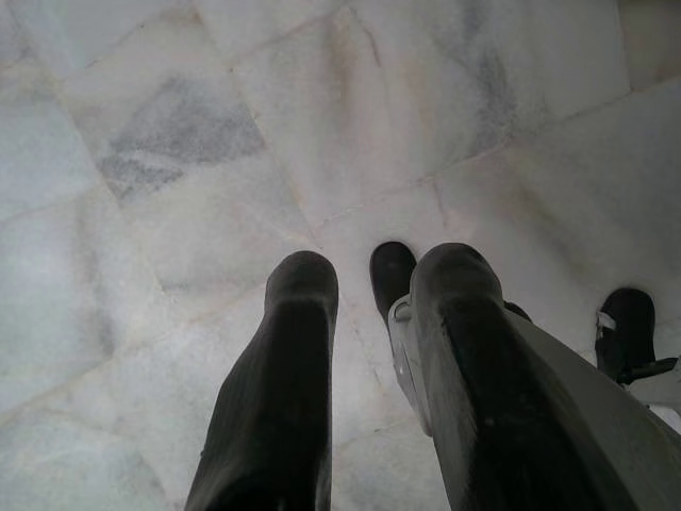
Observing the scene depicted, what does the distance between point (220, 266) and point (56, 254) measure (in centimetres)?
25.9

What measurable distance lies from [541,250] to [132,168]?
0.60 meters

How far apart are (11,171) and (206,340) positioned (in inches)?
15.55

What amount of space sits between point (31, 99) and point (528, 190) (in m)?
0.74

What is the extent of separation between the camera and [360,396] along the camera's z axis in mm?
636

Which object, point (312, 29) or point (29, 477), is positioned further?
point (29, 477)

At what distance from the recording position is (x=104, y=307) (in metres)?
0.66

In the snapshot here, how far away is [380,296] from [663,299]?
397 millimetres

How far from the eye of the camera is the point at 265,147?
62.5 centimetres

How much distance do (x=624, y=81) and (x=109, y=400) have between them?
886mm

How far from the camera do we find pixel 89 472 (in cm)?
67.1

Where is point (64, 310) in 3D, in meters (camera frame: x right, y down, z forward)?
(-0.430, 0.085, 0.663)

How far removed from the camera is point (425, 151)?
61.2 cm

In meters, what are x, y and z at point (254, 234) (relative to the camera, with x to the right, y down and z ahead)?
(-0.130, -0.030, 0.633)

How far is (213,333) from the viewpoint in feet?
2.12

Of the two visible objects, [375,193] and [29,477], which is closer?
[375,193]

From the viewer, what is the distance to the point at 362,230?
622mm

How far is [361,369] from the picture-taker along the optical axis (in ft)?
2.08

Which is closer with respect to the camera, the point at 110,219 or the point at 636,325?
the point at 636,325

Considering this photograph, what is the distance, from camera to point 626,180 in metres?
0.60

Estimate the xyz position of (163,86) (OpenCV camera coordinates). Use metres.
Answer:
(-0.264, -0.247, 0.630)
